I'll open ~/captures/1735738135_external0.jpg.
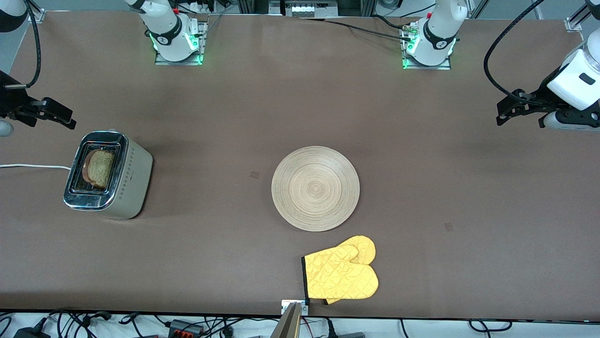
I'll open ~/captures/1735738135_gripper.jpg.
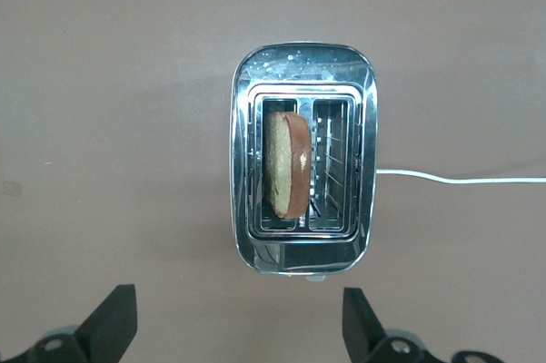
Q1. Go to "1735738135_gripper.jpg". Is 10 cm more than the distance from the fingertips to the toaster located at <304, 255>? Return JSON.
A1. {"result": false}

